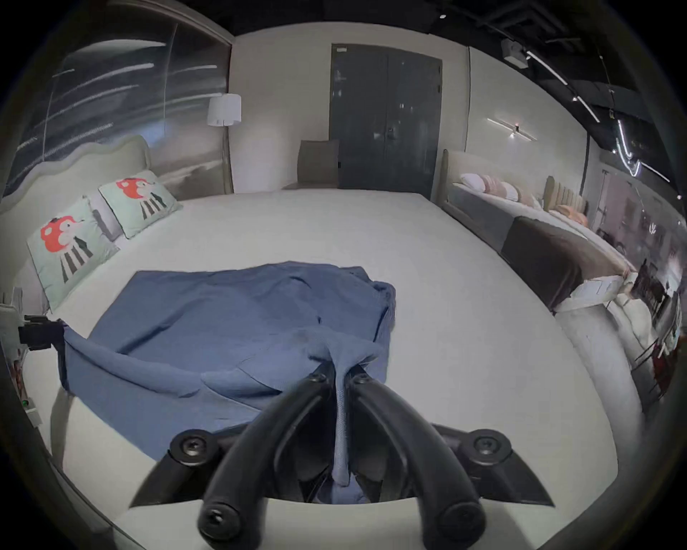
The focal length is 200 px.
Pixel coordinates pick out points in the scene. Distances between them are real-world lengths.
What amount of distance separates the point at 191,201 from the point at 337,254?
123.2cm

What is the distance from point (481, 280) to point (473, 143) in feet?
9.683

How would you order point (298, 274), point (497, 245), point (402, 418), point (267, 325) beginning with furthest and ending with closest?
point (497, 245) > point (298, 274) > point (267, 325) > point (402, 418)

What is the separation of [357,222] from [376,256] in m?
0.225

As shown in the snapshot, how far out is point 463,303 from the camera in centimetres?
32.8

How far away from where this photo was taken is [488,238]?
5.013 feet

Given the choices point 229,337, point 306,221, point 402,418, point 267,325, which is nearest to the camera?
point 402,418

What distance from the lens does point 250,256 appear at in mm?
438

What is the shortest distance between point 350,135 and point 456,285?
2.521 m

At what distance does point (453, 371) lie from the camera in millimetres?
219

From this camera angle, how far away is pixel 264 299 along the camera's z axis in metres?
0.298

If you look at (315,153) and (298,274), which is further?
(315,153)

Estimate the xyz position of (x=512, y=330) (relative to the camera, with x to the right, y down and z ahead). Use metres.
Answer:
(0.296, 0.095, 0.268)

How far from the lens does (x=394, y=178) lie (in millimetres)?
2488

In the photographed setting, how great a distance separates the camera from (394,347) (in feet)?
0.831

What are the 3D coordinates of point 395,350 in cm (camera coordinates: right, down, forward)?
(6.8, 9.7, 24.9)

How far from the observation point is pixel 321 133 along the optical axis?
2.123m

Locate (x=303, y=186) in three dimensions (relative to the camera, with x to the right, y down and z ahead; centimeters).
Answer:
(-34.4, -76.6, 161.6)

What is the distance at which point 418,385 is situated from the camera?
20.7cm

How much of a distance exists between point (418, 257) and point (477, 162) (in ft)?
8.996

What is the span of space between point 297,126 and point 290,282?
2588 mm

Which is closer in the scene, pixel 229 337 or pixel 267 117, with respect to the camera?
pixel 229 337
